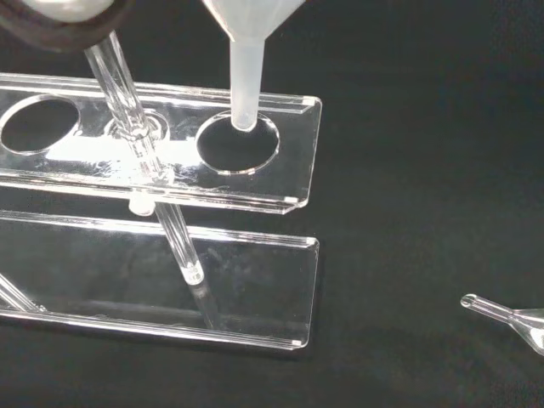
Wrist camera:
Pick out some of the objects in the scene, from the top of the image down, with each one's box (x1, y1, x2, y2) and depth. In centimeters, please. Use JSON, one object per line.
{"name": "glass tube", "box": [85, 32, 204, 285], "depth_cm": 24.2}
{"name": "clear acrylic rack", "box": [0, 74, 321, 214], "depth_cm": 27.8}
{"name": "clear glass funnel", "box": [461, 294, 544, 355], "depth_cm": 38.1}

